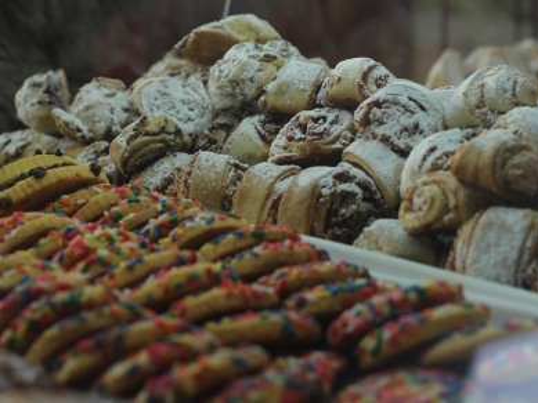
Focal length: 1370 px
quick q: the point at [306, 286] under 110 centimeters from the cam? (Y/N)
Answer:
Y.
Taking 28 centimeters as the threshold, is the pastry seen at [415, 331] beyond it from the camera? (Y/N)
Answer:
Y.
Quick one: the yellow cookie seen at [112, 347] or the point at [267, 188], which is farther out from the camera?
Answer:
The point at [267, 188].
What's the camera's distance to the sprinkle cookie seen at [389, 309]?
Answer:
About 61.4 centimeters.
The pastry seen at [415, 331] to the yellow cookie seen at [112, 347], how far?
Answer:
About 12.9 centimeters.
